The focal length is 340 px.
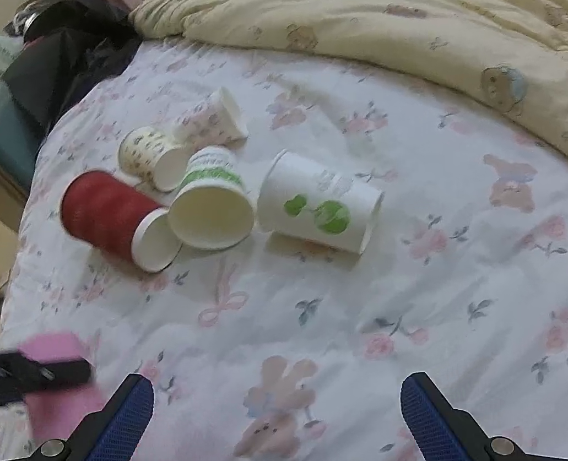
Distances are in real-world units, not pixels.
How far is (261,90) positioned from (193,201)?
254 millimetres

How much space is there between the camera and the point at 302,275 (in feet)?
0.870

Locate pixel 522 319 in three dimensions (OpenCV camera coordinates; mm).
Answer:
(165, 54, 185)

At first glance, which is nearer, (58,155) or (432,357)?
(432,357)

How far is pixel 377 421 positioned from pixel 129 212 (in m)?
0.265

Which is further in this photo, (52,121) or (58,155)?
(52,121)

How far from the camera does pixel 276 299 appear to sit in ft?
0.850

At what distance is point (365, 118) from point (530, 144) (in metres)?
0.175

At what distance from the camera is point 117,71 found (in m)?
0.723

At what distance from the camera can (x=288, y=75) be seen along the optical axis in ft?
1.454

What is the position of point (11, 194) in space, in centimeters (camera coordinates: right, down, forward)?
(-54.9, -10.0, 52.5)

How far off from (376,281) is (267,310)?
0.086m

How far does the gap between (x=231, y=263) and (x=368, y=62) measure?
1.042ft

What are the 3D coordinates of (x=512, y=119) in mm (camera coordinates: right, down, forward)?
(230, -123, 277)

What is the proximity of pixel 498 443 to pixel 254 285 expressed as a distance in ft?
0.737

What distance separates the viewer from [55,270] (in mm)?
366

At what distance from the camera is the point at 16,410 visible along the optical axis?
257 mm

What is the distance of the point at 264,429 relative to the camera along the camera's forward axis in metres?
0.199

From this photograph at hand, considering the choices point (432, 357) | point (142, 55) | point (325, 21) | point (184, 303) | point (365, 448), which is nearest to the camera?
point (365, 448)

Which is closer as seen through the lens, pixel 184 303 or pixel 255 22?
pixel 184 303

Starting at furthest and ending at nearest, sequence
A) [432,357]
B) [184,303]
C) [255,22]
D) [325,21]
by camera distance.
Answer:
[255,22]
[325,21]
[184,303]
[432,357]

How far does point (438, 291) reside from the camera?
8.82 inches

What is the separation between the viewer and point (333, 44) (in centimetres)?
40.5
